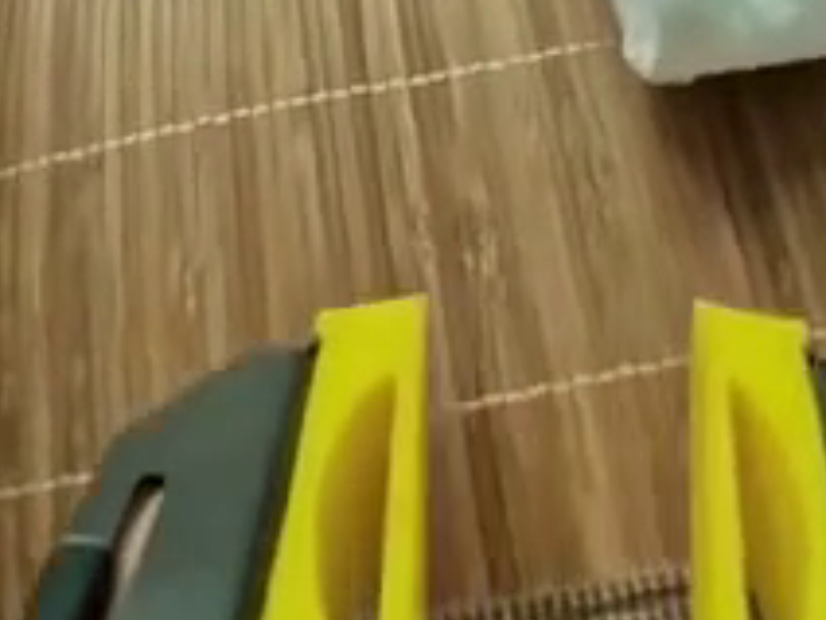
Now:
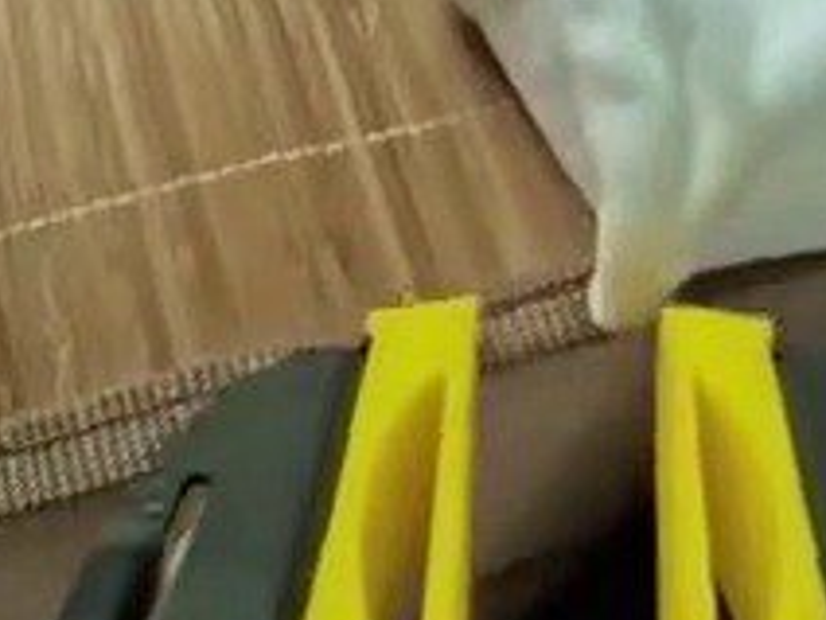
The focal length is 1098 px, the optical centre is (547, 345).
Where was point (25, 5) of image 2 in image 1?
[143, 222]
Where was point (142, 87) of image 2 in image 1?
[246, 328]
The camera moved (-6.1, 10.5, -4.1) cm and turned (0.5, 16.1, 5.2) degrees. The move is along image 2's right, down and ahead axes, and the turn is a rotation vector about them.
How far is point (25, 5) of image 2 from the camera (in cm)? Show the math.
Match in image 1: (143, 222)
Lens distortion: too large to triangulate
Depth by eye ≈ 38.0 cm
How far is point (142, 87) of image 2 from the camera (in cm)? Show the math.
Match in image 1: (246, 328)
Lens distortion: too large to triangulate
Depth by eye ≈ 37.8 cm
